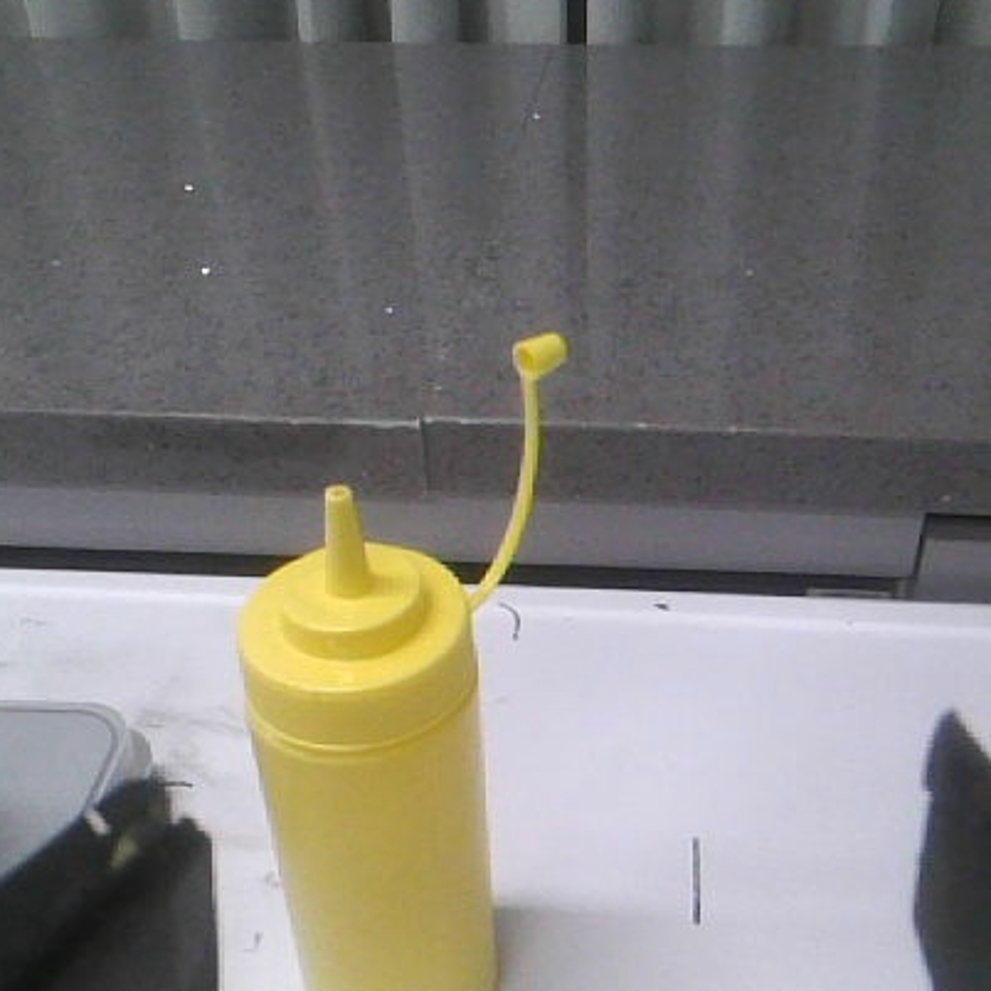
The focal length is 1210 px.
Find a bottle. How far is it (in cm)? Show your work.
Location: (356, 634)
Edge pixels: (244, 676), (476, 702)
Span in the image = sqrt((476 - 244)^2 + (702 - 676)^2) = 233 px
Real span ≈ 6.0 cm
Distance from the camera = focal length * real span / span in the image = 1210 * 6.0 / 233 = 31.2 cm
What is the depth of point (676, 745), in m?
0.50
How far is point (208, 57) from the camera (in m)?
1.01
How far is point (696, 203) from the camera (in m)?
0.73
